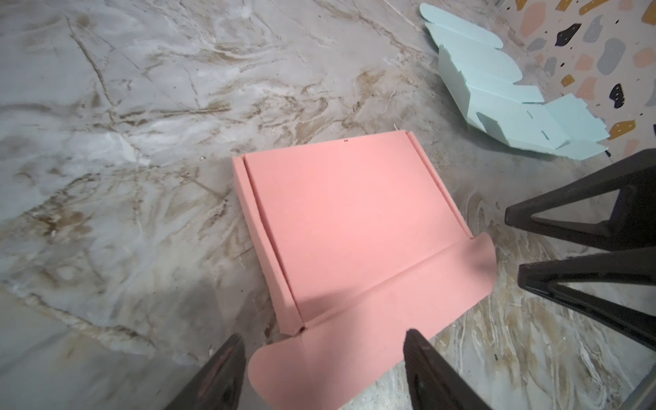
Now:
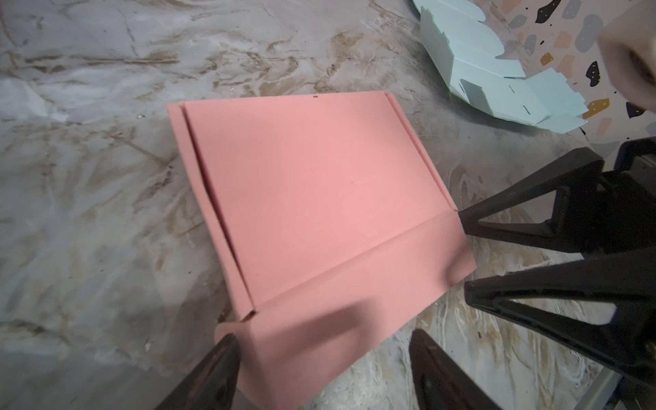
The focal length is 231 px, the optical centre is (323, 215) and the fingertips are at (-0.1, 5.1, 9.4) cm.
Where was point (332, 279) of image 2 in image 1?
[363, 303]
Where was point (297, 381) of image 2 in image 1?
[335, 388]
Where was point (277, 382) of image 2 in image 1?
[319, 388]
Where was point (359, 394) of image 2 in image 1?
[383, 405]
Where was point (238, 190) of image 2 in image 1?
[288, 227]
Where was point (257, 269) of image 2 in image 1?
[305, 291]
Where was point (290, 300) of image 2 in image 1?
[332, 318]
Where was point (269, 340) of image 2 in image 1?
[315, 352]
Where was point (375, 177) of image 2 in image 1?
[398, 212]
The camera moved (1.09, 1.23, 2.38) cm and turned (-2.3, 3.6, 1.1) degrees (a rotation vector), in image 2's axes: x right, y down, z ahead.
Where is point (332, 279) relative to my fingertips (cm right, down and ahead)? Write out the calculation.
Match in image 1: (363, 303)
Lens distortion: small
Without the rotation = (363, 303) rotated by (2.3, -3.6, -1.1) degrees = (349, 291)
Disparity in x = 349 - 332 = 17 px
Pixels from centre = 349 - 323 = 26 px
Depth = (focal length * move right - pixels from centre * move ahead) / disparity = (231 * 1.09 - 26 * 2.38) / 17 = (251.79 - 61.88) / 17 = 189.91 / 17 = 11.2 cm
Right of the camera ~ 0.4 cm
Down from the camera ~ 2.9 cm
Offset = (right, down, depth) - fingertips = (0.4, 2.9, 11.2) - (-0.1, 5.1, 9.4) = (0.5, -2.2, 1.8) cm
If I closed now, would that point be between the fingertips? no
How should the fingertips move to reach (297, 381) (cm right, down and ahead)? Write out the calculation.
Match in image 1: (335, 388)
Lens distortion: small
Without the rotation = (335, 388) rotated by (2.3, -3.6, -1.1) degrees = (323, 374)
Disparity in x = 323 - 297 = 26 px
Pixels from centre = 323 - 323 = 0 px
Depth = (focal length * move right - pixels from centre * move ahead) / disparity = (231 * 1.09 - 0 * 2.38) / 26 = (251.79 - 0) / 26 = 251.79 / 26 = 9.7 cm
Right of the camera ~ -1.1 cm
Down from the camera ~ 6.5 cm
Offset = (right, down, depth) - fingertips = (-1.1, 6.5, 9.7) - (-0.1, 5.1, 9.4) = (-1.0, 1.4, 0.3) cm
If I closed now, would that point be between the fingertips? maybe
